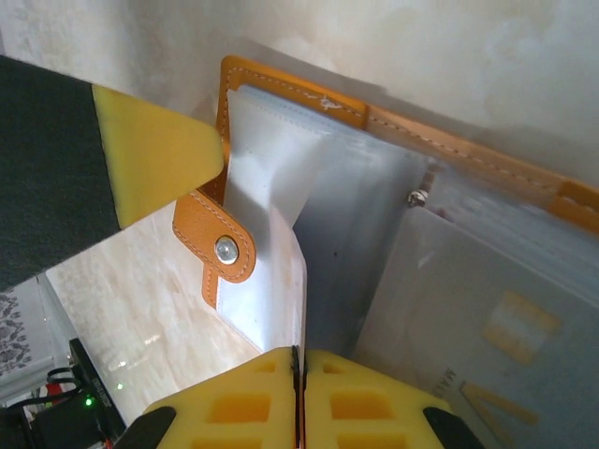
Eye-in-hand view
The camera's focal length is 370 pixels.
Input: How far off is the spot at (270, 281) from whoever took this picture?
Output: Its depth is about 4.8 in.
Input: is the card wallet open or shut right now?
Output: It's lying open with its sleeves exposed.
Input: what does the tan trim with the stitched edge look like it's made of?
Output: It looks like leather or imitation leather.
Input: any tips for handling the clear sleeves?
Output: Grip gently, don't crease or tear them.
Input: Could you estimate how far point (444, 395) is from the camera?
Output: I'd say 3.3 in.
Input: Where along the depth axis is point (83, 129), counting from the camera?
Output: Roughly 3.4 in from the viewpoint.
